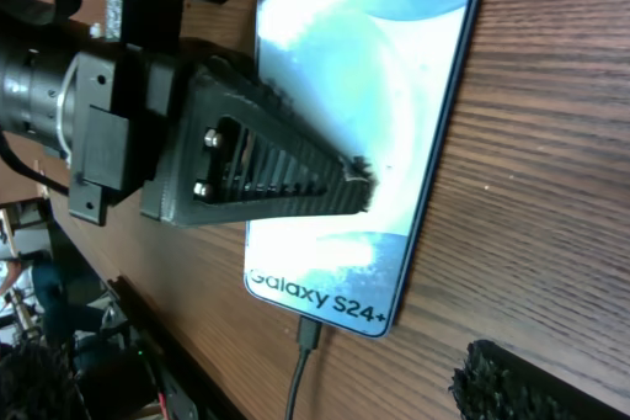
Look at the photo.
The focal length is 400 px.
How far must the fingertips go to be at the phone at (363, 49)? No need to be exact.
Answer:
The fingertips are 12cm from the phone at (363, 49).
